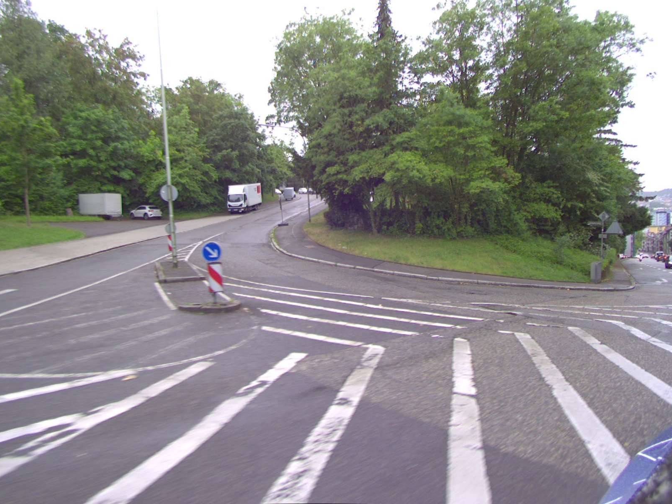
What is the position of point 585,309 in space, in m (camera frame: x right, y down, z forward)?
(5.95, 1.32, 10.27)

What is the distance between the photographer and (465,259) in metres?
19.9

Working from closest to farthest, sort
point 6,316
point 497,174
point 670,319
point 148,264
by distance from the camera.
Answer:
point 6,316
point 670,319
point 148,264
point 497,174

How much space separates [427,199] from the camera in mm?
22633

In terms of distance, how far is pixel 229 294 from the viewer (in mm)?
10821

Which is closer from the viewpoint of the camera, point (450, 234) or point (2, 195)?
point (450, 234)

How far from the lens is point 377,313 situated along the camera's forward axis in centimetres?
904

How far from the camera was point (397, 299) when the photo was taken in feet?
36.6

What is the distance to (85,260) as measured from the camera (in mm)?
17418

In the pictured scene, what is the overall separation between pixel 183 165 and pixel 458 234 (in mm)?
35526

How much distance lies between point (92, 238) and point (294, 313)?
23636mm

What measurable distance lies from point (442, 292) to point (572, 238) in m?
18.2

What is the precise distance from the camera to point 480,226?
24.6 m

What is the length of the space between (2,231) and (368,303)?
24.4m

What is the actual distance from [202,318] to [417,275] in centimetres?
1080

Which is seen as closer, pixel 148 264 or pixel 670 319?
pixel 670 319

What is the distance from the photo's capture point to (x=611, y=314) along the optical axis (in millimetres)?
9480

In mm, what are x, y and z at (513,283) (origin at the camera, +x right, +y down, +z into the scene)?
(7051, 1191, 16933)

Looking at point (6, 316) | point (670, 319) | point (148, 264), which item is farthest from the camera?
point (148, 264)

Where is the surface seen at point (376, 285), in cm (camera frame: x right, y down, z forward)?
(133, 105, 1372)

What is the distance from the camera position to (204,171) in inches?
2026

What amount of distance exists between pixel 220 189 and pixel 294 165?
114ft

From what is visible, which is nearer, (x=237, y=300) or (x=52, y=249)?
(x=237, y=300)
